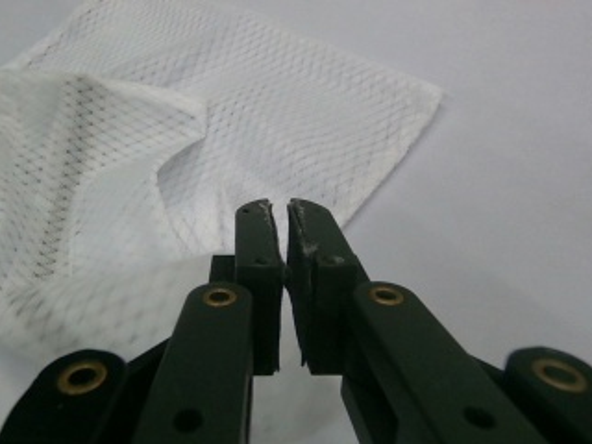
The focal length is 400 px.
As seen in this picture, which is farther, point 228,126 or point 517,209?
point 228,126

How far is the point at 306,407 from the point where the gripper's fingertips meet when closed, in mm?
76

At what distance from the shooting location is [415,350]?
0.059 m

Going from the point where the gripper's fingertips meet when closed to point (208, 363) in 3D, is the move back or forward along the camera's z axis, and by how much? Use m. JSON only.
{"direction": "back", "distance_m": 0.060}

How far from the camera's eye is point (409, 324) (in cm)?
6.4

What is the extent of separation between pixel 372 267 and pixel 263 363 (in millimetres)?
106

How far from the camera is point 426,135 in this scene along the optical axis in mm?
209

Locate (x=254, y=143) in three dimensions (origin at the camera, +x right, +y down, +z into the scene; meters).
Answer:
(-0.023, -0.043, 0.219)

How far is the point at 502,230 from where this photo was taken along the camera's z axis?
179 millimetres

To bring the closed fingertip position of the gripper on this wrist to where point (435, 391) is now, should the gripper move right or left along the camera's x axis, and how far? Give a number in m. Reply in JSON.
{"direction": "right", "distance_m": 0.019}

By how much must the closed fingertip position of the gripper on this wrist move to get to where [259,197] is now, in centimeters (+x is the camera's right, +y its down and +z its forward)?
(-1.6, -1.9, 8.8)

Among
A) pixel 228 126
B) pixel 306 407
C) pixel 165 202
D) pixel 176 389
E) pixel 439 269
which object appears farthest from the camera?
pixel 228 126

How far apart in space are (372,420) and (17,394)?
0.581ft

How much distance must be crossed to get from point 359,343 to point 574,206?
6.16 inches

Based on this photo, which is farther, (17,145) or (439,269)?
(17,145)

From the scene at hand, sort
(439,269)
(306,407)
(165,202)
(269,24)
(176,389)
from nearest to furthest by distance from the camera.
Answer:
1. (176,389)
2. (306,407)
3. (439,269)
4. (165,202)
5. (269,24)

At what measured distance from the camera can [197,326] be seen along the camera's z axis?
0.061m

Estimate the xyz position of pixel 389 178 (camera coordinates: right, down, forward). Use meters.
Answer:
(0.044, -0.021, 0.199)

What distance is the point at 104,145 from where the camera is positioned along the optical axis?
0.718 ft

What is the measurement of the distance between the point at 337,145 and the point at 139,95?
11.7 centimetres

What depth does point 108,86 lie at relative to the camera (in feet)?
0.729

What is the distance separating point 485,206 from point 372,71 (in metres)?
0.102

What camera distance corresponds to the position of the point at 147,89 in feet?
0.750

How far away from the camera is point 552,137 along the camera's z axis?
19.9 centimetres

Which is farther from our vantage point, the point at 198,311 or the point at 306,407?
the point at 306,407

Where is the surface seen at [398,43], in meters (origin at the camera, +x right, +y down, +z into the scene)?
(0.060, -0.106, 0.246)

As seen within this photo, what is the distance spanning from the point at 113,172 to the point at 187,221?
0.183 ft
